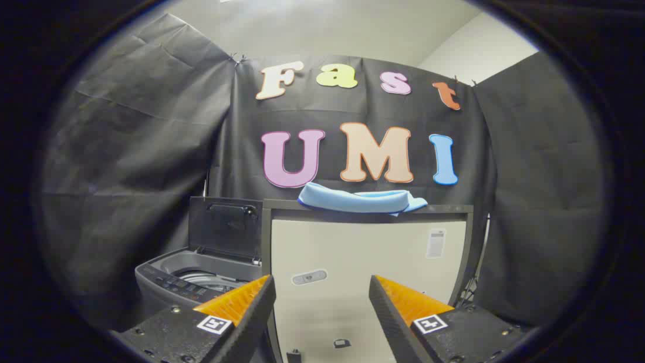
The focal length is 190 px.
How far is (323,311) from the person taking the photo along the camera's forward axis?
26.4 cm

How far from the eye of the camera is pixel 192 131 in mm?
700

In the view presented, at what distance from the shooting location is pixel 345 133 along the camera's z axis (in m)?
0.824

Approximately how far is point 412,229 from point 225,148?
89.5cm

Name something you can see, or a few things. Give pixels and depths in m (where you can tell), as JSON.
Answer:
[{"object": "folded light-blue cloth", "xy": [361, 200], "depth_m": 0.257}, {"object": "small grey top-loading washing machine", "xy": [191, 280]}, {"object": "tall white cabinet", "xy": [358, 262], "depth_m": 0.276}]

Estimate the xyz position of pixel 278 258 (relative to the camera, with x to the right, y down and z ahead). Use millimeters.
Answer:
(-72, 139, 279)

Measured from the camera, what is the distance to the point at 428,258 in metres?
0.276

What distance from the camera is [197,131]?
2.366 ft

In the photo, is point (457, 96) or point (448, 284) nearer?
point (448, 284)

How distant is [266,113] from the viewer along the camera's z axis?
89.7 centimetres

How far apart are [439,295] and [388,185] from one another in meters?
0.590

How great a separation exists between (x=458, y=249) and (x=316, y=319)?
0.308 meters

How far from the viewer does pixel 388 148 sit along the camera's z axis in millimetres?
818

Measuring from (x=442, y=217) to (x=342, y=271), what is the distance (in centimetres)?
20.4

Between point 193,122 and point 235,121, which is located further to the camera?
point 235,121

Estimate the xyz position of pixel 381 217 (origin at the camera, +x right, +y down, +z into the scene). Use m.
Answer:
(0.093, 0.064, 0.286)

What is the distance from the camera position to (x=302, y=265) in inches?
10.90

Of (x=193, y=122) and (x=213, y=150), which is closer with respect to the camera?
(x=193, y=122)
